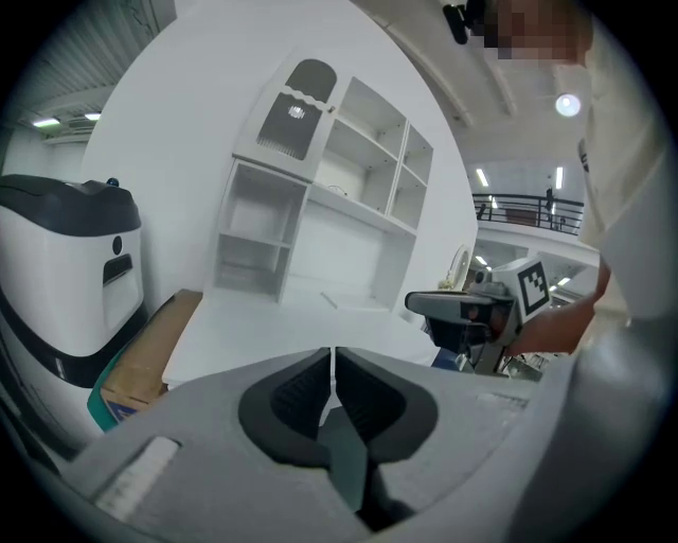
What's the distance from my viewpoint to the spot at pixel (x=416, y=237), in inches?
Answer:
Roughly 36.0 inches.
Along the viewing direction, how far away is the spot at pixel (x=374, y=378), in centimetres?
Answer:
I'd estimate 6.4 centimetres.
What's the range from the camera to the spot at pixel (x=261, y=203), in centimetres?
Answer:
Roughly 69.3 centimetres.
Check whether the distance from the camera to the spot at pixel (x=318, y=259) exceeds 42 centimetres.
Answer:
Yes.
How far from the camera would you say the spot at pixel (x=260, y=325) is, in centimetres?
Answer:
The camera is 44.9 centimetres from the spot at pixel (x=260, y=325).
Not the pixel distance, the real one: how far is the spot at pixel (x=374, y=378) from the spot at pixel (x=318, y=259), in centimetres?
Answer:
Around 85.6 centimetres.
